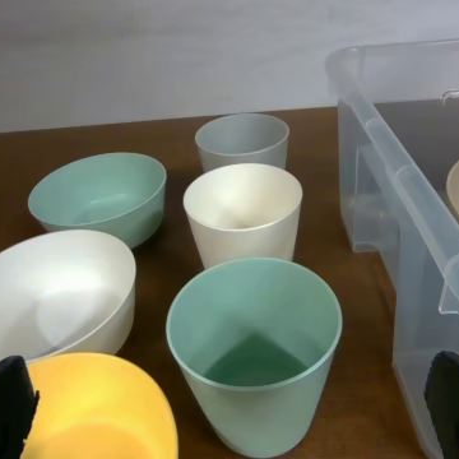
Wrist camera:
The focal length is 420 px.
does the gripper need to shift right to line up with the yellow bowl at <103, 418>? no
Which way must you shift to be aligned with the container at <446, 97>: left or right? right
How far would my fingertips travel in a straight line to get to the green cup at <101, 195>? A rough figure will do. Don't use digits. three hundred sixty-two millimetres
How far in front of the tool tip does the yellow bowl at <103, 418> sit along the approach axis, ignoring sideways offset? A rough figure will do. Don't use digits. ninety-one millimetres
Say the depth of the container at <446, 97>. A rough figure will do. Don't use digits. three hundred twenty-three millimetres
